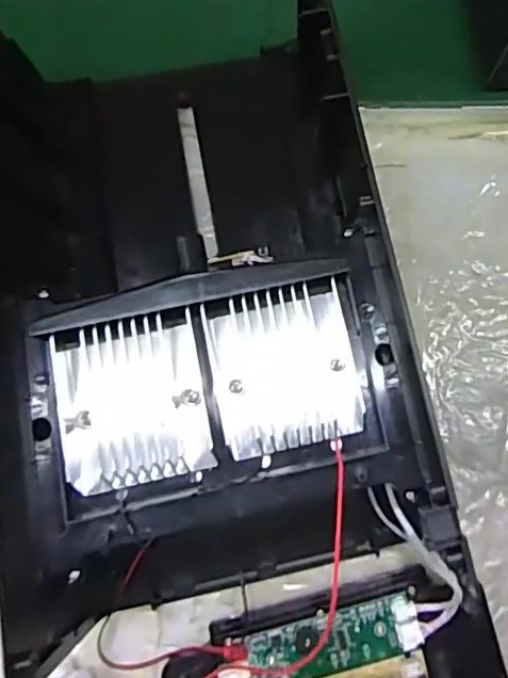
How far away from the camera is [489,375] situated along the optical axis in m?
0.40

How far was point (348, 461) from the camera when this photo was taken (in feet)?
1.01

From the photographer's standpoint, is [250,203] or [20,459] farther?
[250,203]

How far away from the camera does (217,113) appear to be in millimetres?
430

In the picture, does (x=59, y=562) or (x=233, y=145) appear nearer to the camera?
(x=59, y=562)

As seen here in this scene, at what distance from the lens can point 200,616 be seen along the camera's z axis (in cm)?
40.1

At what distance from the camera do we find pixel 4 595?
288 mm

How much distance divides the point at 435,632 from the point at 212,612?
0.13 m

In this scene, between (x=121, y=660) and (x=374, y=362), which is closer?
(x=374, y=362)

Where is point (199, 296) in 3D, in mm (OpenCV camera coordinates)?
(-25, -22, 297)

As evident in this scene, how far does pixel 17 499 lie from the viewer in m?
0.30

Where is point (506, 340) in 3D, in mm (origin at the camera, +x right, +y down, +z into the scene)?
(169, 0, 398)

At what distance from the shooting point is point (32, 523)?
308 mm

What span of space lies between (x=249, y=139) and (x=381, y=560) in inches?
11.45

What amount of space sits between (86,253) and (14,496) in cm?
17.4

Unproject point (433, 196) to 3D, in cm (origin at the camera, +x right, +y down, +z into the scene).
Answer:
(12.8, -10.1, 41.3)

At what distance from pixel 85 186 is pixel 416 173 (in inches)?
8.96

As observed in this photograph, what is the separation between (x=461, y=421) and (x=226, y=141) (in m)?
0.25

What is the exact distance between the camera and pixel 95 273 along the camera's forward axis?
0.42 metres

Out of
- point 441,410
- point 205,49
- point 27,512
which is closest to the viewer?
point 27,512

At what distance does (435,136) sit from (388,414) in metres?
0.22

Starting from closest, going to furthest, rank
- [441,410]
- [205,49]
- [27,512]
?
1. [27,512]
2. [441,410]
3. [205,49]

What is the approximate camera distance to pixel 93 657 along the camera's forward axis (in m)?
0.41
